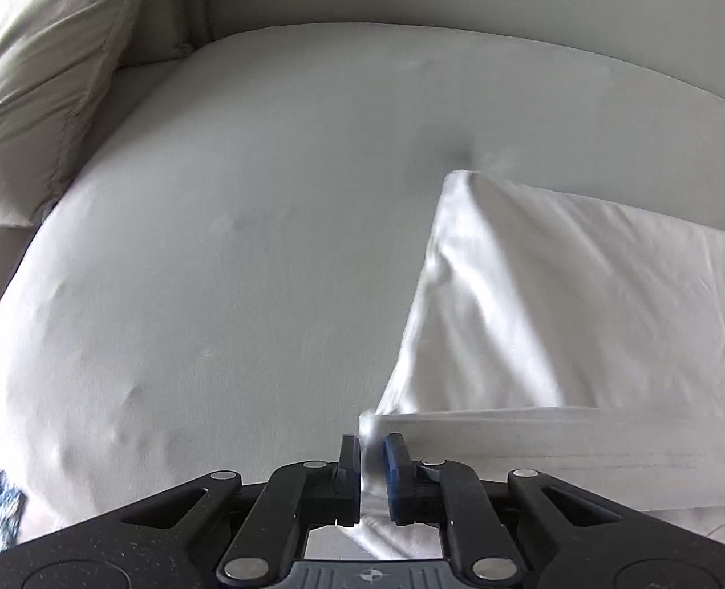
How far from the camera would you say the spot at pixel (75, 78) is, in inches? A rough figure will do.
14 inches
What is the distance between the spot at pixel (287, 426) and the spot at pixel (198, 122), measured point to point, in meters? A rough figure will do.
0.30 meters
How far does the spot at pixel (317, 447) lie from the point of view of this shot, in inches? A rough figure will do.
7 inches
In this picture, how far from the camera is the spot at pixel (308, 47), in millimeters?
413 millimeters
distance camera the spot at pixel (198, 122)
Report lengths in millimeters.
355 millimeters
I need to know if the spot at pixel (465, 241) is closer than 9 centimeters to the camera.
Nope
